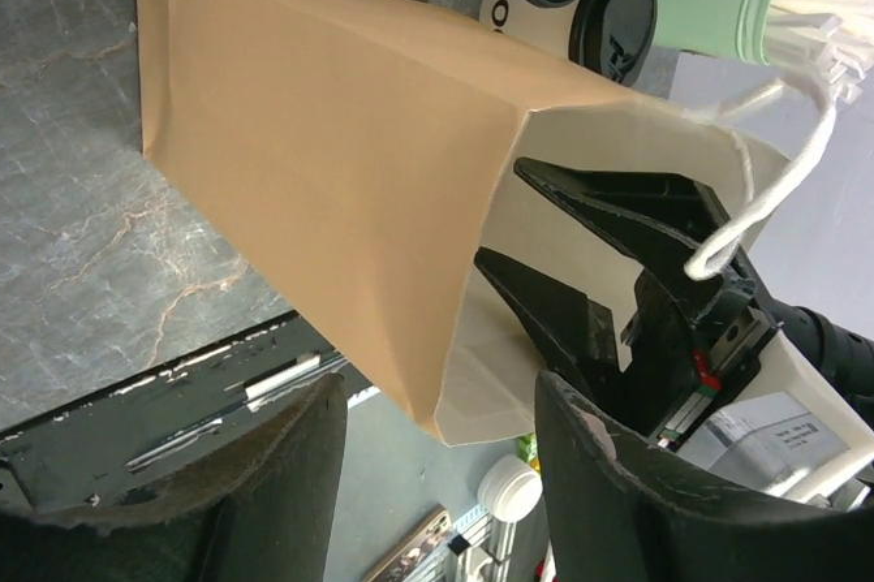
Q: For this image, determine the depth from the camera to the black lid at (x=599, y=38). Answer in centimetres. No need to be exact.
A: 38 cm
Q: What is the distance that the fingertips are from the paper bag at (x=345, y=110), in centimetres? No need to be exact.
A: 10 cm
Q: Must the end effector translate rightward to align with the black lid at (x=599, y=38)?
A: Yep
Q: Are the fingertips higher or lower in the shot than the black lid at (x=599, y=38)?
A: Lower
